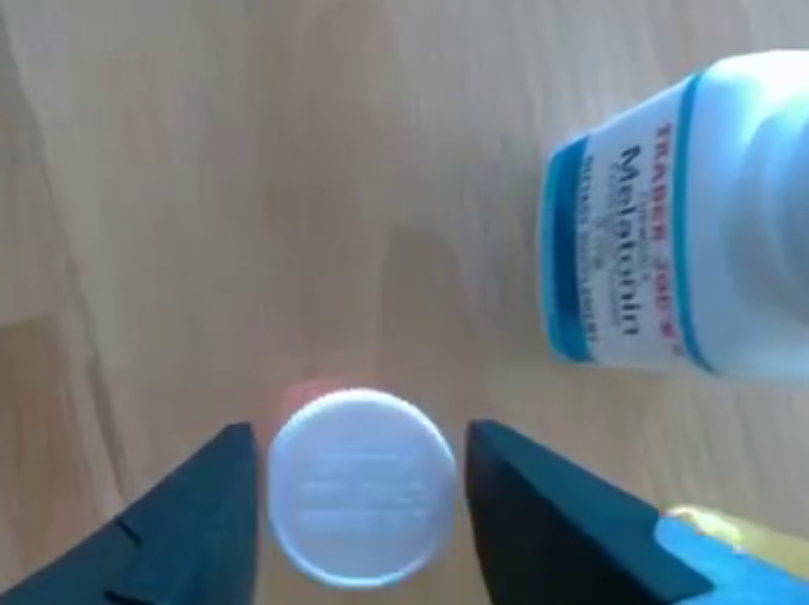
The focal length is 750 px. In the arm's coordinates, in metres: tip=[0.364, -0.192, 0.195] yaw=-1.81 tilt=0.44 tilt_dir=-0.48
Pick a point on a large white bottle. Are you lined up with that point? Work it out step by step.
Large white bottle: at (800, 207)
Where the gripper would land: (372, 453)
Offset right in the image ≈ 0.048 m
Offset up in the image ≈ 0.032 m
Image right, in the arm's axes = (cos(yaw), sin(yaw)) = (cos(-1.81), sin(-1.81)) = (-0.237, -0.972)
Image up, in the arm's axes = (-sin(yaw), cos(yaw)) = (0.972, -0.237)
Move = offset right × image right + offset up × image up = 0.048 × (-0.237, -0.972) + 0.032 × (0.972, -0.237) = (0.020, -0.054) m
Target = tip + move = (0.364, -0.192) + (0.020, -0.054) = (0.384, -0.246) m
Distance to move = √(0.020² + (-0.054)²) = 0.058 m
Lined up (within 0.02 m)? 0.058 ≥ 0.02, so no
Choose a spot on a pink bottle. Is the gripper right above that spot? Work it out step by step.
Pink bottle: at (355, 483)
Where the gripper would land: (372, 453)
Offset right in the image ≈ -0.003 m
Offset up in the image ≈ -0.003 m
Image right, in the arm's axes = (cos(yaw), sin(yaw)) = (cos(-1.81), sin(-1.81)) = (-0.237, -0.972)
Image up, in the arm's axes = (-sin(yaw), cos(yaw)) = (0.972, -0.237)
Move = offset right × image right + offset up × image up = -0.003 × (-0.237, -0.972) + (-0.003) × (0.972, -0.237) = (-0.002, 0.004) m
Target = tip + move = (0.364, -0.192) + (-0.002, 0.004) = (0.362, -0.188) m
Distance to move = √((-0.002)² + 0.004²) = 0.004 m
Lined up (within 0.02 m)? 0.004 < 0.02, so yes
